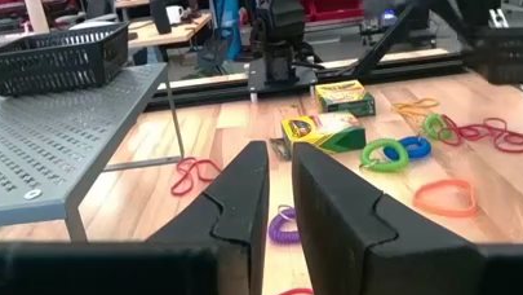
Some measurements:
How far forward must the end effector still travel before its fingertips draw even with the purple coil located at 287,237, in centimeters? 22.3
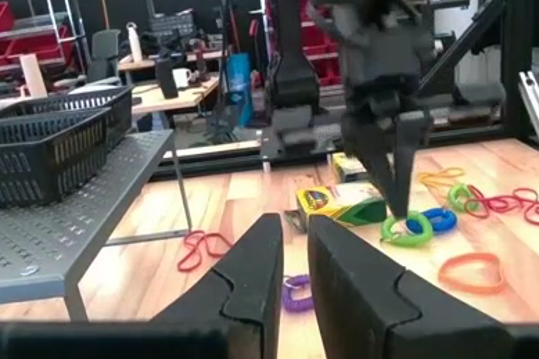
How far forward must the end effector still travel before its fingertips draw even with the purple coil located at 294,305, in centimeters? 23.7
